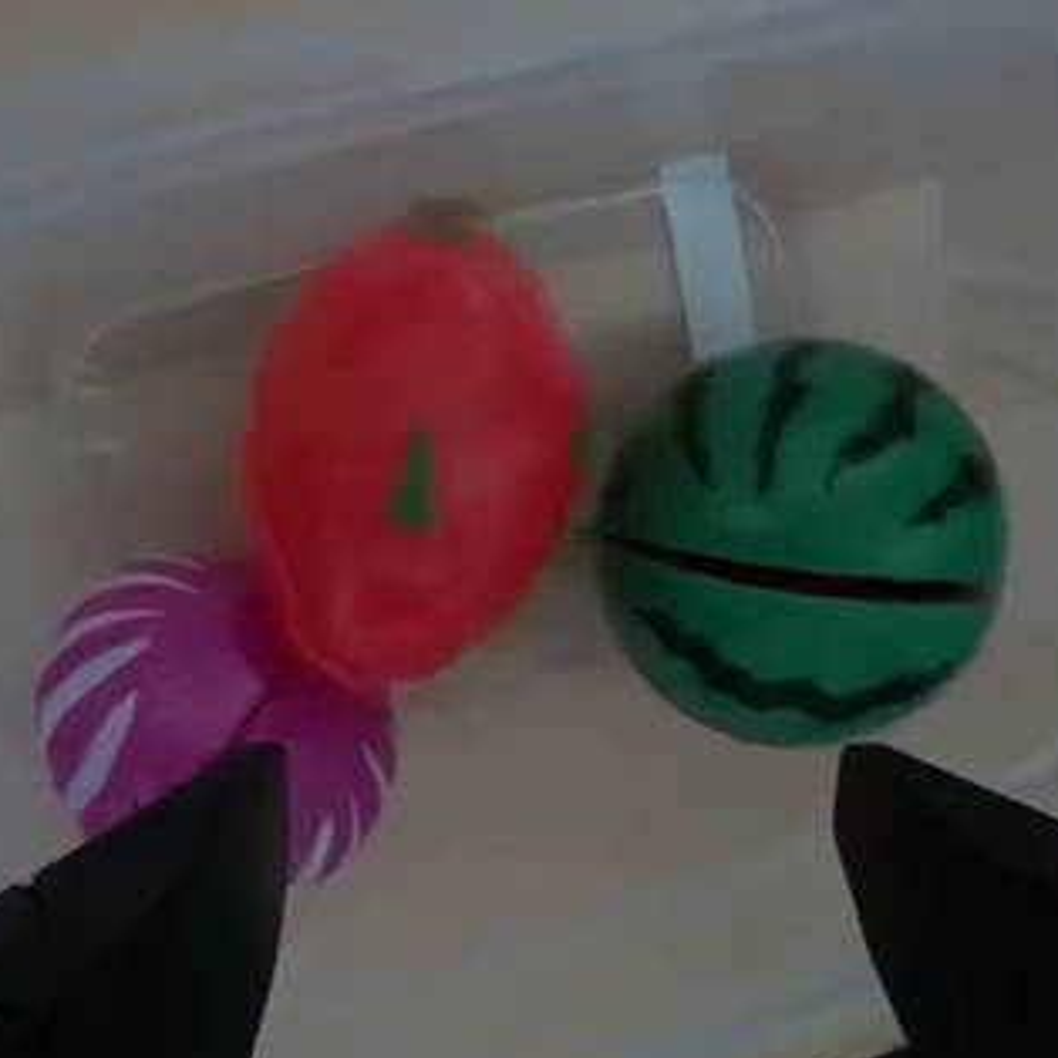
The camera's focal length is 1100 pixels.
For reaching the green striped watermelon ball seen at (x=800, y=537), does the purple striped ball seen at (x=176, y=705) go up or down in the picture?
Up
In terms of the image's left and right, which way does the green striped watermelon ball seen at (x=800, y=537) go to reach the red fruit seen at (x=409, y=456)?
Left
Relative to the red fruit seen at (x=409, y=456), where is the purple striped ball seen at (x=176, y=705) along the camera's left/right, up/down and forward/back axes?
Left: 3.3 cm, then down: 3.3 cm, then forward: 1.2 cm
